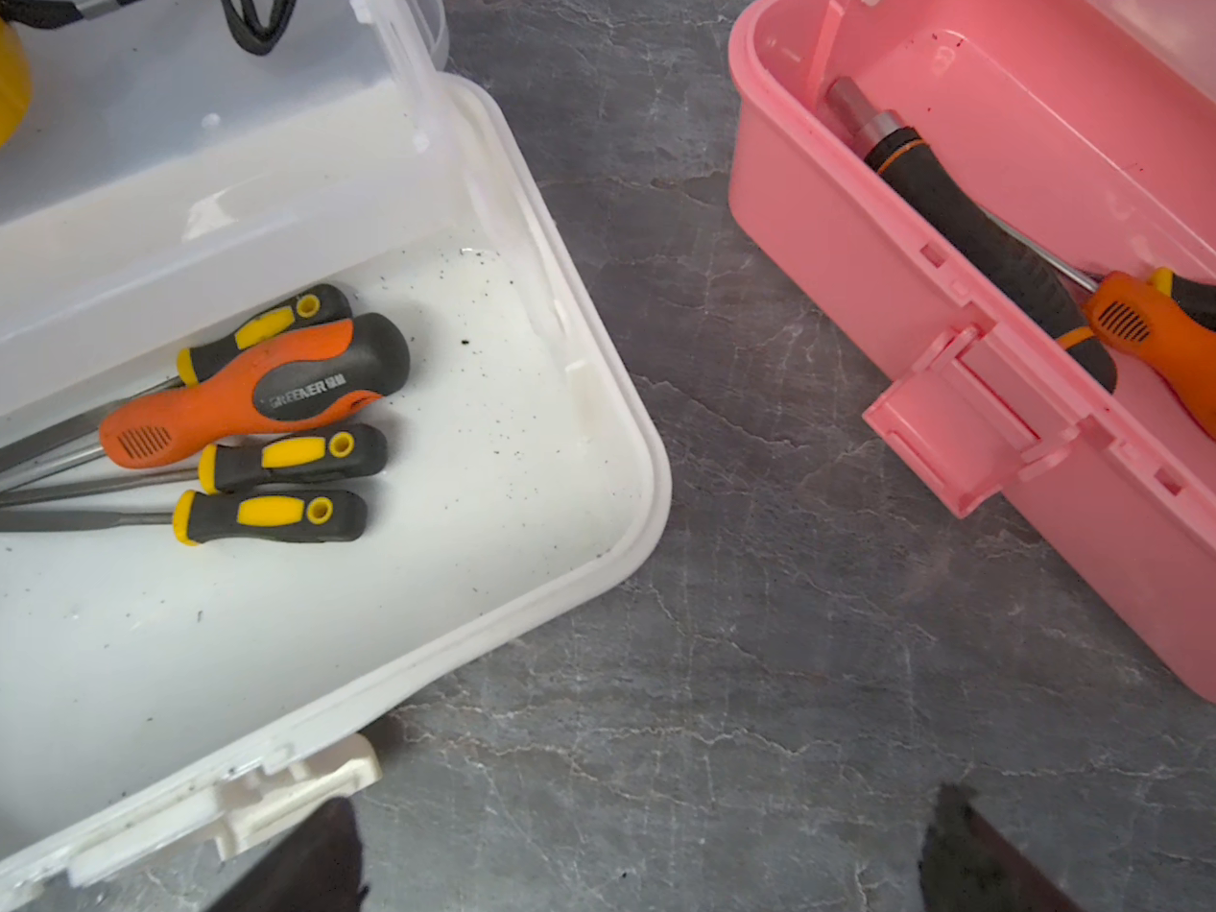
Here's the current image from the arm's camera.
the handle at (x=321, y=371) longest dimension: 105 millimeters
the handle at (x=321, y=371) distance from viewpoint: 212 millimeters
